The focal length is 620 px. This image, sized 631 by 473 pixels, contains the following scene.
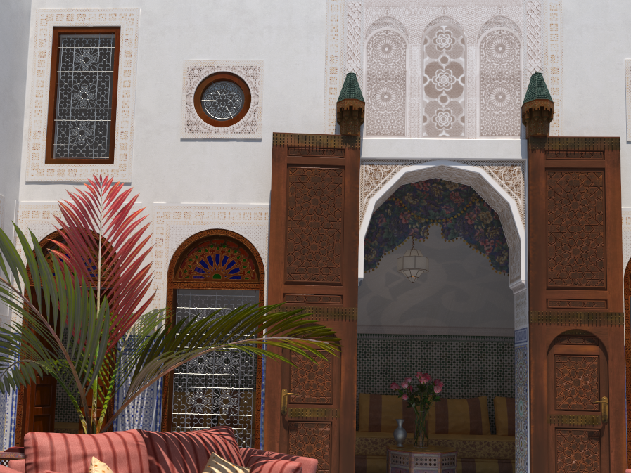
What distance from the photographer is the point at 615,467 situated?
11.9 feet

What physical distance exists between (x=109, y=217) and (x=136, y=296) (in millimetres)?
547

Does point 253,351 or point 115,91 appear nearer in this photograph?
point 253,351

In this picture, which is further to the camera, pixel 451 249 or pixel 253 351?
pixel 451 249

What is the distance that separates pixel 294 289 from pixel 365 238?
73 centimetres

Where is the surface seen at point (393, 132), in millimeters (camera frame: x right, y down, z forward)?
(515, -676, 4232)

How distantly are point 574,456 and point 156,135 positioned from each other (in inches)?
134

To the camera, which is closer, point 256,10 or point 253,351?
point 253,351

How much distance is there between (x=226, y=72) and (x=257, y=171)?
721 millimetres

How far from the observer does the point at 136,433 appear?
2.79 m

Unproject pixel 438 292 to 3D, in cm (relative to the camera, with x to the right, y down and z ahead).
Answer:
(125, 57, 629)

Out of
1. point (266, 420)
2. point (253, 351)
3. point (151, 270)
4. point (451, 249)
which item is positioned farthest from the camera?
point (451, 249)

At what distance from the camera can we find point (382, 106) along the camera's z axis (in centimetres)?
428

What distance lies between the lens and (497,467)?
17.1 ft

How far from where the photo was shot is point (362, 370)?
6127mm

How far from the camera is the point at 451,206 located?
4.38 meters

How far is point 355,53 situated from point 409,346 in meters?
3.02

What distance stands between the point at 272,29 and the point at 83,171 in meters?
1.61

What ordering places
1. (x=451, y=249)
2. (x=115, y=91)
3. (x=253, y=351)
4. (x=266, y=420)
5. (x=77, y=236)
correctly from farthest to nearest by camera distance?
(x=451, y=249) > (x=115, y=91) > (x=266, y=420) > (x=77, y=236) > (x=253, y=351)

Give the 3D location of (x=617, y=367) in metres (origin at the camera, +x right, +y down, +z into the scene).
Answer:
(1.87, 0.81, 3.78)

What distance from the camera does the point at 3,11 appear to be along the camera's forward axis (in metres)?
4.13

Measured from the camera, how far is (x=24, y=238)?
8.80 feet

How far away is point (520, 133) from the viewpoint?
4.21 meters
